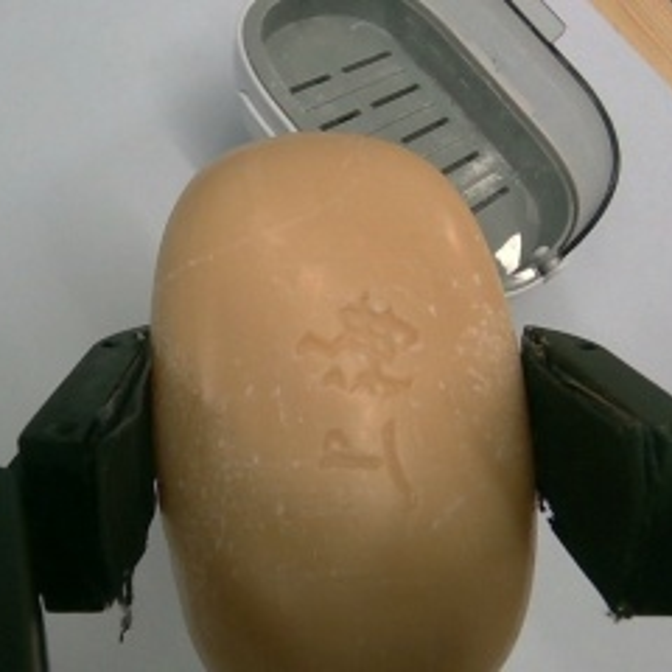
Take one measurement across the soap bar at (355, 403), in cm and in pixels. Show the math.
True span ~ 5.2 cm
Opposite edges: (155, 403), (522, 403)
Span in the image = 522 - 155 = 367 px
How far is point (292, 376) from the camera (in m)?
0.077
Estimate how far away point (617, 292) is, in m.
0.237
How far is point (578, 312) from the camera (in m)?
0.233
